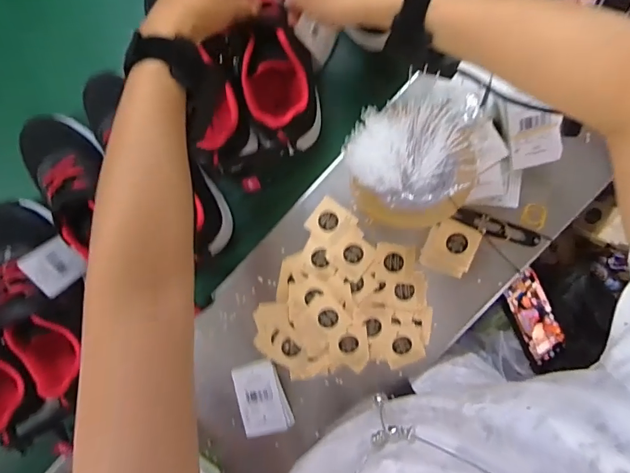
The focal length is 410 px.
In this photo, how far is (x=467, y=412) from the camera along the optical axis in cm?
26.1

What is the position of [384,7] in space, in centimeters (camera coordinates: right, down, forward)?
(6.0, -19.7, 35.2)

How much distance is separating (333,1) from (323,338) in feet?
1.101

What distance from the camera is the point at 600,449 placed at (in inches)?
7.52

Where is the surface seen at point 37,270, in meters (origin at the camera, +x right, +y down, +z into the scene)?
(-0.307, 0.038, 0.452)

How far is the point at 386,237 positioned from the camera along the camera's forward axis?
47.3 centimetres

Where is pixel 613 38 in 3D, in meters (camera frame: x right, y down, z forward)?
(0.180, -0.119, 0.247)

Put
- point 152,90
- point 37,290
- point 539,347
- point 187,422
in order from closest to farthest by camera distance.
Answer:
1. point 187,422
2. point 152,90
3. point 37,290
4. point 539,347

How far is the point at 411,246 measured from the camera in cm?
46.9

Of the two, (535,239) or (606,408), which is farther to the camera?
(535,239)

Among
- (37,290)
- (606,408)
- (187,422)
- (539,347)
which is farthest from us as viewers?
(539,347)

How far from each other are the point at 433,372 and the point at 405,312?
8.6 centimetres

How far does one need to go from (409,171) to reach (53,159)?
1.298 ft

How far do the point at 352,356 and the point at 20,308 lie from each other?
1.204 ft

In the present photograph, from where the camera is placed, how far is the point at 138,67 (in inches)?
11.40

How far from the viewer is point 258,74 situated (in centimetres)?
43.9

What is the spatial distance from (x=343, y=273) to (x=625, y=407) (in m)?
0.294

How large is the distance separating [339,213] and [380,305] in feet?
0.377

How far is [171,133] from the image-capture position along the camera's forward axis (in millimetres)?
301

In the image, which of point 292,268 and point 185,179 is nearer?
point 185,179

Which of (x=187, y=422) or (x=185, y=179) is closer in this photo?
(x=187, y=422)

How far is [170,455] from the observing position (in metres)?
0.253

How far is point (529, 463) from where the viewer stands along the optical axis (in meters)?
0.223
